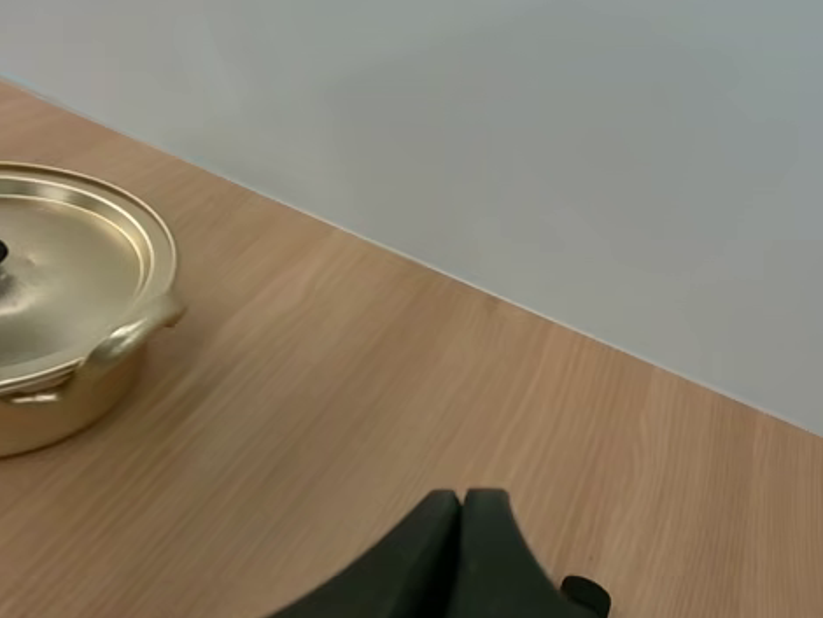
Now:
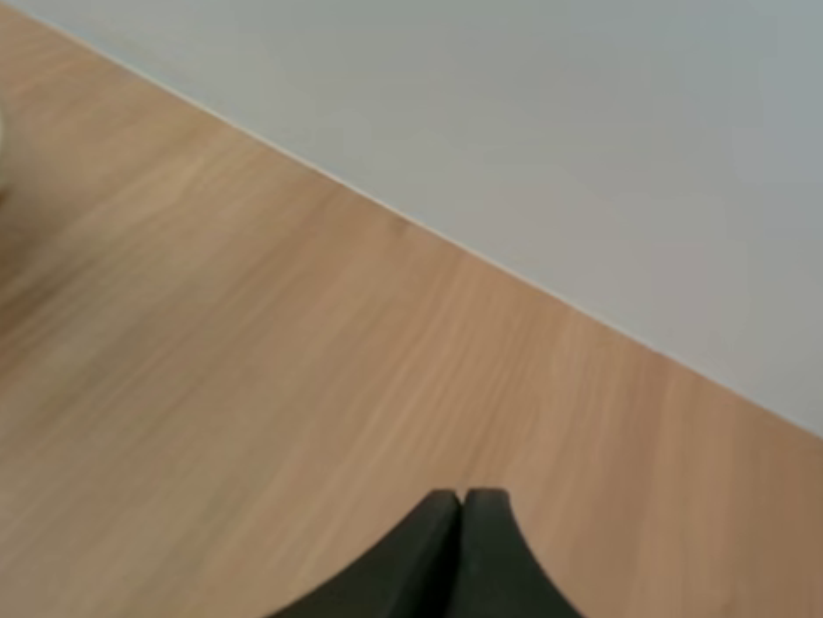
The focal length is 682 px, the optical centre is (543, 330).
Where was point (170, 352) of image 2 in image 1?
[308, 431]
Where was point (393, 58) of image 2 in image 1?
[478, 159]
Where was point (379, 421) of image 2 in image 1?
[489, 481]
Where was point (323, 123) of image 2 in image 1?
[419, 220]
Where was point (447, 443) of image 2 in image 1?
[552, 499]
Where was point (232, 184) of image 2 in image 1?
[345, 281]
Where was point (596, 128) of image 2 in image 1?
[664, 202]
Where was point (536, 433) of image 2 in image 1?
[633, 485]
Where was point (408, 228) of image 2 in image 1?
[499, 305]
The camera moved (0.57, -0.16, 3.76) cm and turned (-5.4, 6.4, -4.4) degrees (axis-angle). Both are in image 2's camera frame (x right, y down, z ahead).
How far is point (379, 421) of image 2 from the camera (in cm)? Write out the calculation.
Match in image 1: (489, 481)
Lens distortion: small
Corrected for the turn = (489, 481) rotated by (5.4, -6.4, 4.4) degrees = (404, 409)
Disparity in x = 404 - 379 = 25 px
Pixels from centre = 404 - 543 = -139 px
Depth = (focal length * move right - pixels from centre * move ahead) / disparity = (682 * 0.57 - (-139) * 3.76) / 25 = (388.74 - (-522.64)) / 25 = 911.38 / 25 = 36.5 cm
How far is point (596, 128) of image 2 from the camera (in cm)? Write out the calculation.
Match in image 1: (664, 202)
Lens distortion: small
Corrected for the turn = (664, 202) rotated by (5.4, -6.4, 4.4) degrees = (600, 143)
Disparity in y = 143 - 128 = 15 px
Pixels from centre = 143 - 330 = -187 px
Depth = (focal length * move down - pixels from centre * move ahead) / disparity = (682 * (-0.16) - (-187) * 3.76) / 15 = (-109.12 - (-703.12)) / 15 = 594 / 15 = 39.6 cm
